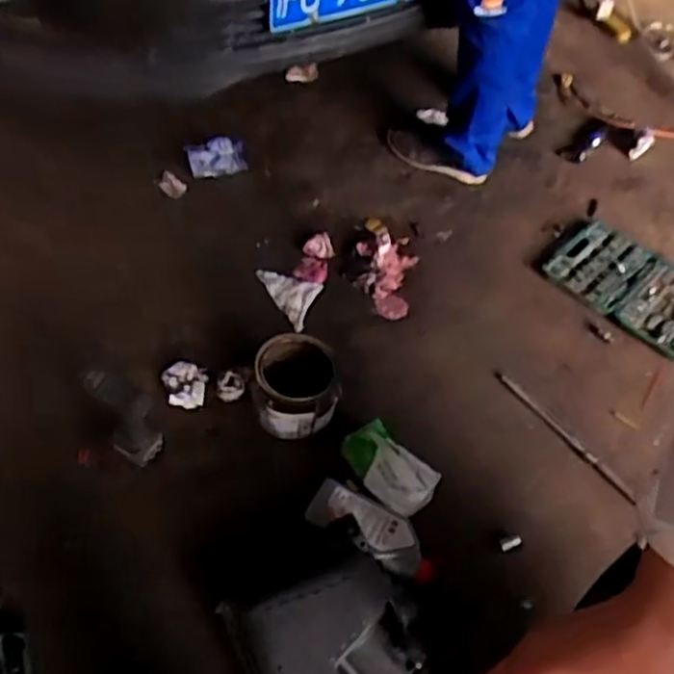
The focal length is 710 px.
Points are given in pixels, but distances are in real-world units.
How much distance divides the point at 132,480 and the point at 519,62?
1.274 m

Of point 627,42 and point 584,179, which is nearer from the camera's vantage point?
point 584,179

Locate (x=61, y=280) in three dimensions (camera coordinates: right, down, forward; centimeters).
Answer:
(-63.0, -12.9, 161.8)

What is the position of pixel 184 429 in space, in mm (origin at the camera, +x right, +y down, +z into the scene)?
(-293, 178, 1361)

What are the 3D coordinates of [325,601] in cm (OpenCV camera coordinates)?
(-1.6, 38.5, 103.3)

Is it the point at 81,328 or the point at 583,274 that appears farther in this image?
the point at 583,274

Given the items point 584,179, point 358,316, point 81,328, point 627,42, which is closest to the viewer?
point 81,328

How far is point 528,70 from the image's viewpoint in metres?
1.721

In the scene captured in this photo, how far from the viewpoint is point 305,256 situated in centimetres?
167.5

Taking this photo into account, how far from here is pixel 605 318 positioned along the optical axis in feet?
5.246

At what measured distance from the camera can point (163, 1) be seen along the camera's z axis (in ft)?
4.491

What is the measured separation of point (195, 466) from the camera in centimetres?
134.1

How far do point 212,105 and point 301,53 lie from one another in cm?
24.3

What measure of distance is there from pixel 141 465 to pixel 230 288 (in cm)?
55.5

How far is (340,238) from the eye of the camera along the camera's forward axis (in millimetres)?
1711

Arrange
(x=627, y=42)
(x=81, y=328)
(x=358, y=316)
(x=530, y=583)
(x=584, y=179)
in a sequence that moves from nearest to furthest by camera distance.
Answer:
(x=530, y=583) → (x=81, y=328) → (x=358, y=316) → (x=584, y=179) → (x=627, y=42)

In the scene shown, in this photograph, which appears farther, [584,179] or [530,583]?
[584,179]

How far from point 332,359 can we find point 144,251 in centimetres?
58.7

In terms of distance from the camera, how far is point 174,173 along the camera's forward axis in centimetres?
184.5

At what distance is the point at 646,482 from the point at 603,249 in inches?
24.66

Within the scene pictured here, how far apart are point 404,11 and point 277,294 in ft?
2.365

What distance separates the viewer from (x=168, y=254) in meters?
1.672

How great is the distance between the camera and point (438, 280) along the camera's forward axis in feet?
5.430
